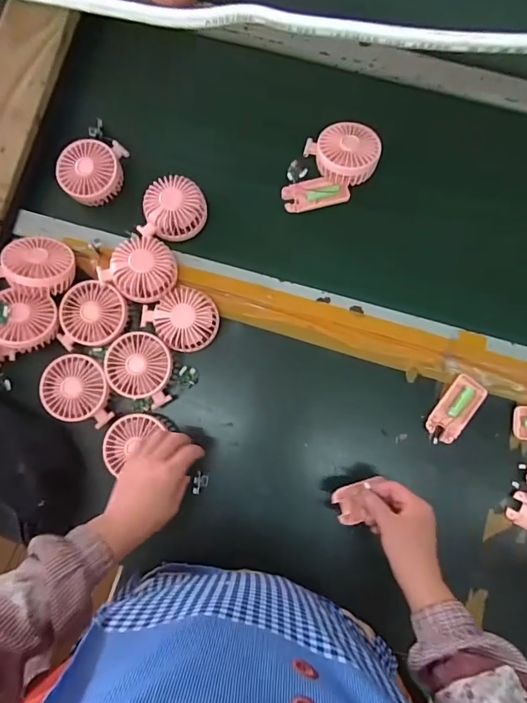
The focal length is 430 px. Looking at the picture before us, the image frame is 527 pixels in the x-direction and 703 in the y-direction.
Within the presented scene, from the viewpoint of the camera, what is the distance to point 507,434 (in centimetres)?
61.7

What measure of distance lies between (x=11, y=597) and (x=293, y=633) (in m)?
0.237

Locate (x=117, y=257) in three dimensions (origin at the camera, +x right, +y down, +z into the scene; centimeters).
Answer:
(-19.6, -12.6, 57.9)

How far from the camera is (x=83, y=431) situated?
0.597m

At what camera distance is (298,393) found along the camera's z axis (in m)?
0.652

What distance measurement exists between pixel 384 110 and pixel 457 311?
0.349 m

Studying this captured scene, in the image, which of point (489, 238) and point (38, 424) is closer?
point (38, 424)

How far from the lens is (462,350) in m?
0.616

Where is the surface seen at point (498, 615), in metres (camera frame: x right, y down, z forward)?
(0.326, 0.367, 0.599)

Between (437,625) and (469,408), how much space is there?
0.956 feet

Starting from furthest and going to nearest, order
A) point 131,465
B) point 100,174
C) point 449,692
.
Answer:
point 100,174 > point 131,465 > point 449,692

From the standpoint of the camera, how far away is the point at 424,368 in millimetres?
621

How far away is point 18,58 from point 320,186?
48.7cm

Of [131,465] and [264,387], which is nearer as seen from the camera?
[131,465]

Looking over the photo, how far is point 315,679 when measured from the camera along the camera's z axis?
25.2 cm

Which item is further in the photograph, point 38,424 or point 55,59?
point 55,59

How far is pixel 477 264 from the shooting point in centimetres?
71.2

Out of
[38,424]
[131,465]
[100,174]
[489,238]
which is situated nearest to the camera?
[131,465]

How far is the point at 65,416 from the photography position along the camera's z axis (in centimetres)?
57.8

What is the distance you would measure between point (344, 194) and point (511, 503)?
495mm

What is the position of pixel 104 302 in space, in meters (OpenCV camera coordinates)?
(-0.223, -0.069, 0.606)

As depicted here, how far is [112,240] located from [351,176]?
372mm

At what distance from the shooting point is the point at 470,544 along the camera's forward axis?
592 millimetres
